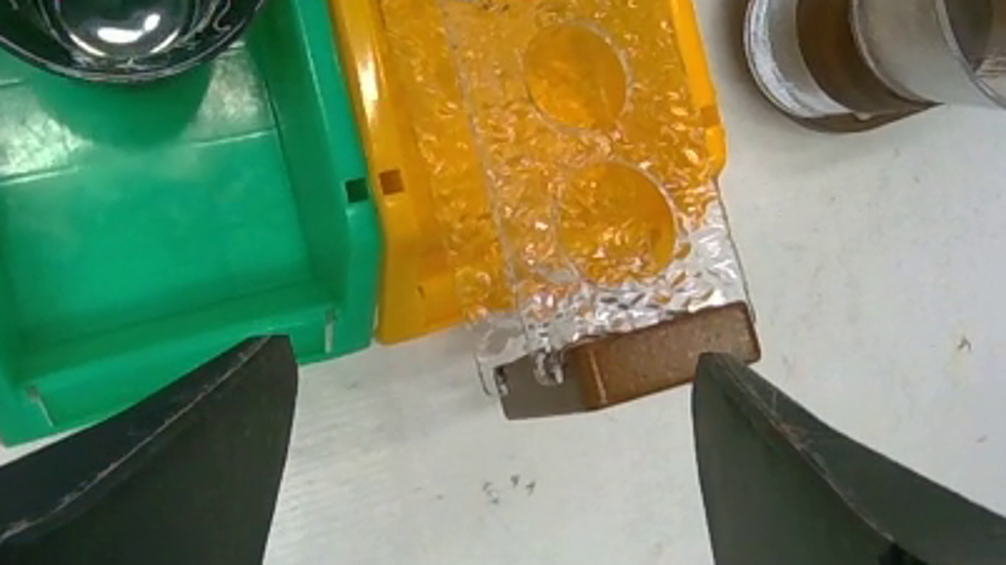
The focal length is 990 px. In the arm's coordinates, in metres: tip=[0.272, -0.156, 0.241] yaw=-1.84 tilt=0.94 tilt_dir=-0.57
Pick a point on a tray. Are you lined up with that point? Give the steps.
Tray: pixel (108, 236)
Going straight down, the gripper lands at: (302, 300)
Gap right in the picture: about -0.061 m
Gap up in the picture: about 0.022 m
Picture right, in the arm's axes = (cos(yaw), sin(yaw)) = (cos(-1.84), sin(-1.84)) = (-0.266, -0.964)
Picture up, in the arm's axes = (-sin(yaw), cos(yaw)) = (0.964, -0.266)
Move = gap right * picture right + gap up * picture up = -0.061 * (-0.266, -0.964) + 0.022 * (0.964, -0.266) = (0.037, 0.053) m
Goal = tip + move = (0.272, -0.156) + (0.037, 0.053) = (0.309, -0.103) m
Length of the move = sqrt(0.037^2 + 0.053^2) = 0.065 m
Lined up (within 0.02 m)? 0.065 >= 0.02, so no
